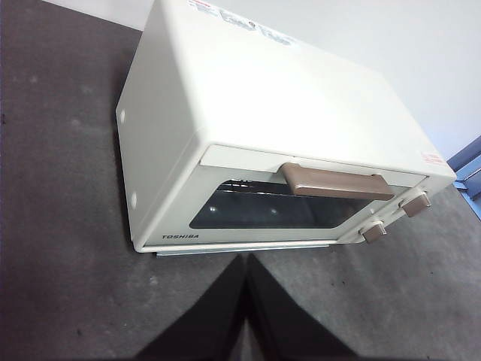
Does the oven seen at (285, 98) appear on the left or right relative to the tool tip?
right

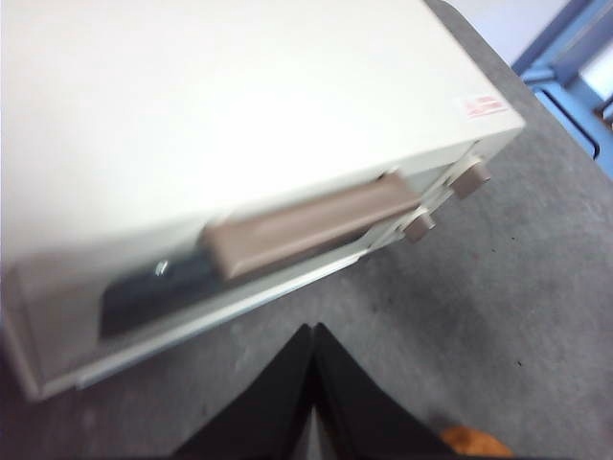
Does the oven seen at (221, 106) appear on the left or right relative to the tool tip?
left

